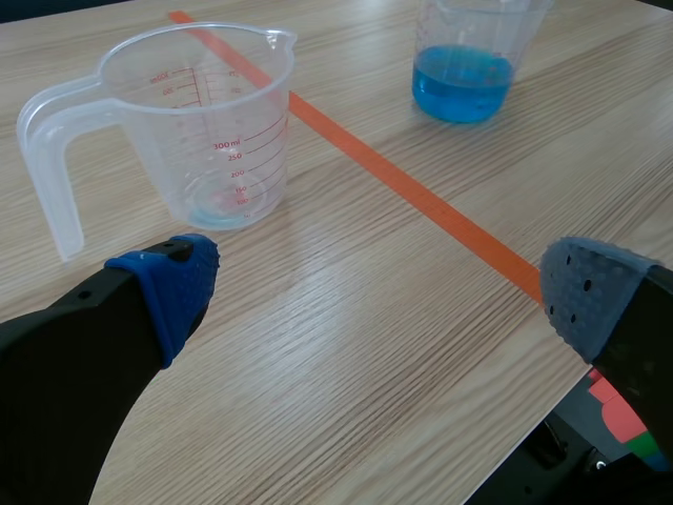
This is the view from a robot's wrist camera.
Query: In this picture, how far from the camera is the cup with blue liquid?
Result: 11.2 inches
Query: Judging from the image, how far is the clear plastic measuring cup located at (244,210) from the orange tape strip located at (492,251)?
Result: 5.7 inches
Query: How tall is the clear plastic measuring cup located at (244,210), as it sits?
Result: 3.4 inches
